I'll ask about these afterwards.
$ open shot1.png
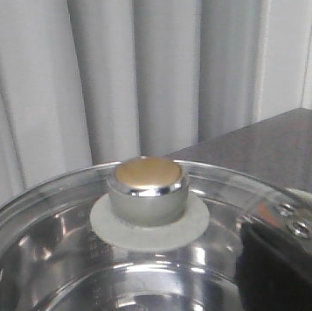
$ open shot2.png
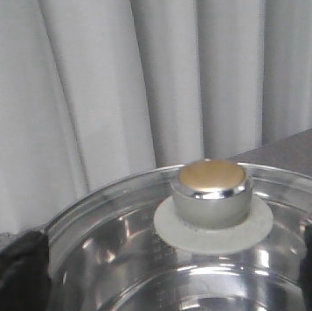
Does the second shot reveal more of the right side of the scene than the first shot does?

no

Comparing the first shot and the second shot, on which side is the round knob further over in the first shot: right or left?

left

